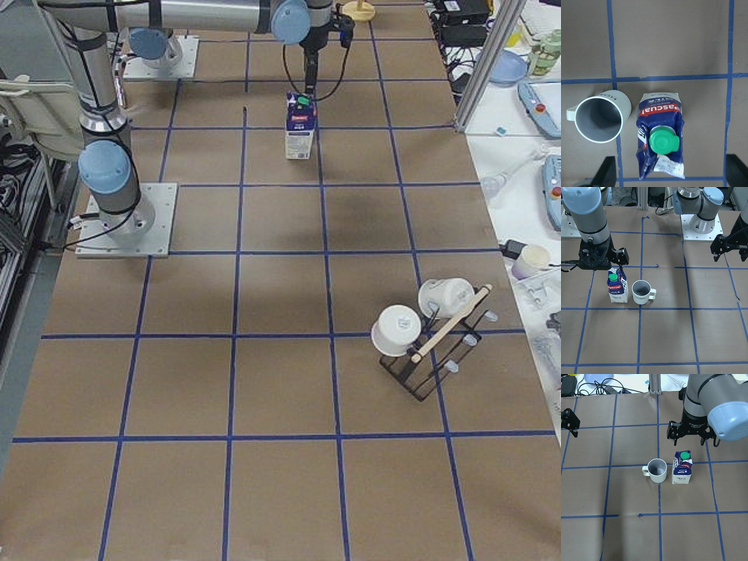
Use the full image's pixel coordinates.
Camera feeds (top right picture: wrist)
**Question:** gripper has to go right for the cup at <599, 118>? Format: JSON
**Answer:** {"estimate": false}

**Question:** how far sideways is the carton at <660, 136> from the tool tip
(Unit: centimeters) Format: JSON Count right as positive.
**Answer:** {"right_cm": -0.6}

**Question:** Suppose you drive the end effector forward by 30 centimeters. Would you still come up short of the cup at <599, 118>? Format: JSON
**Answer:** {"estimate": false}

